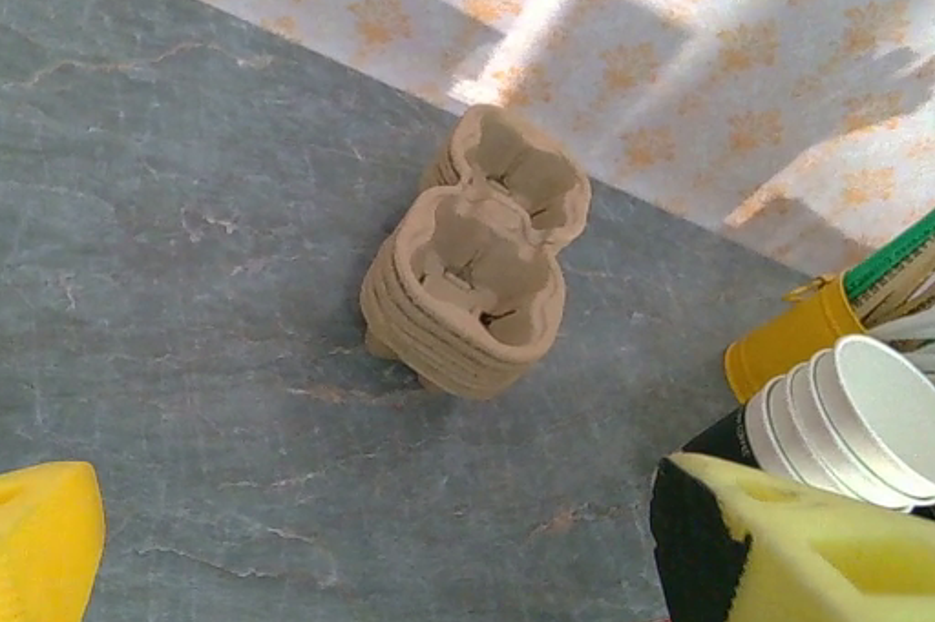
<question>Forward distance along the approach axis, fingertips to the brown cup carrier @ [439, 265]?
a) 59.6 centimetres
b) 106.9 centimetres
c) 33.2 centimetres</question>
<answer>c</answer>
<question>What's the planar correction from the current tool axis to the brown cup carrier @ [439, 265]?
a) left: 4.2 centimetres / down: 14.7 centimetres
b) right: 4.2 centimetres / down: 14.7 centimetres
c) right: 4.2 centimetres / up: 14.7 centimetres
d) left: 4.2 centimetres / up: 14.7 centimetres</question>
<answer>b</answer>
